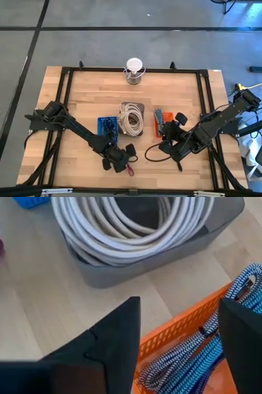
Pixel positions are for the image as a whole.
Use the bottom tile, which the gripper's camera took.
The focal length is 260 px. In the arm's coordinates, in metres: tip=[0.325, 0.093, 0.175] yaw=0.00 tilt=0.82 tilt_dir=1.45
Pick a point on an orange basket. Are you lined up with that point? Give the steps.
Orange basket: pixel (178, 324)
Spot straight below the gripper: (146, 355)
Gap right in the image ≈ 0.029 m
Gap up in the image ≈ 0.026 m
Image right, in the arm's axes = (cos(yaw), sin(yaw)) = (cos(0.00), sin(0.00)) = (1.000, 0.000)
Image up, in the arm's axes = (-sin(yaw), cos(yaw)) = (0.000, 1.000)
Move = gap right × image right + gap up × image up = 0.029 × (1.000, 0.000) + 0.026 × (0.000, 1.000) = (0.029, 0.026) m
Target = tip + move = (0.325, 0.093) + (0.029, 0.026) = (0.354, 0.119) m
Distance to move = √(0.029² + 0.026²) = 0.039 m
Lined up (within 0.02 m)? 0.039 ≥ 0.02, so no
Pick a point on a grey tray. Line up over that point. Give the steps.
Grey tray: pixel (218, 208)
Spot straight below the gripper: (146, 355)
Gap right in the image ≈ 0.094 m
Gap up in the image ≈ 0.188 m
Image right, in the arm's axes = (cos(yaw), sin(yaw)) = (cos(0.00), sin(0.00)) = (1.000, 0.000)
Image up, in the arm's axes = (-sin(yaw), cos(yaw)) = (0.000, 1.000)
Move = gap right × image right + gap up × image up = 0.094 × (1.000, 0.000) + 0.188 × (0.000, 1.000) = (0.094, 0.188) m
Target = tip + move = (0.325, 0.093) + (0.094, 0.188) = (0.419, 0.281) m
Distance to move = √(0.094² + 0.188²) = 0.210 m
Lined up before moving (within 0.02 m)? 0.210 ≥ 0.02, so no
